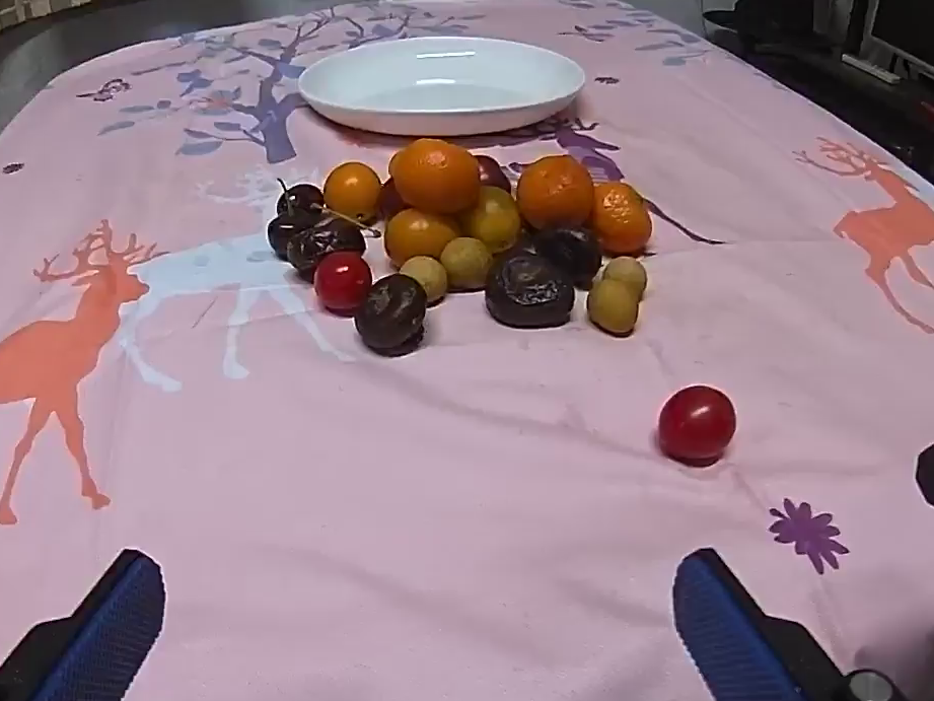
**Question:** What width must the gripper clear to close on the dark brown fruit at pixel column 393, row 308? (in cm)
**Answer:** 3.2

**Question:** Which is nearest the camera out of the dark brown fruit at pixel column 393, row 308 and the white plate?
**Answer:** dark brown fruit

**Question:** How far back from the lens is the red cherry tomato at pixel column 698, row 418? (in cm)
**Answer:** 22.5

